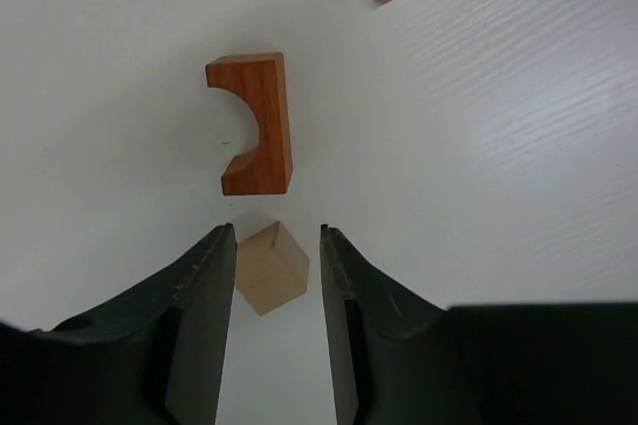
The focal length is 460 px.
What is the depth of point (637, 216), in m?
0.225
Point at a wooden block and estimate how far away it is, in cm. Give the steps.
Location: (272, 276)
Opposite edges: (251, 238), (289, 300)
Span in the image = √((289 - 251)² + (300 - 238)²) = 73 px
Actual span ≈ 3.8 cm
Distance from the camera = focal length · actual span / span in the image = 460 · 3.8 / 73 = 23.9 cm
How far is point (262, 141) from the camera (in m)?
0.202
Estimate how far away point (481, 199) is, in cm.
23.0
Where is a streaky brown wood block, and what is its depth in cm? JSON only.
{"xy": [256, 77], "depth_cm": 19.1}
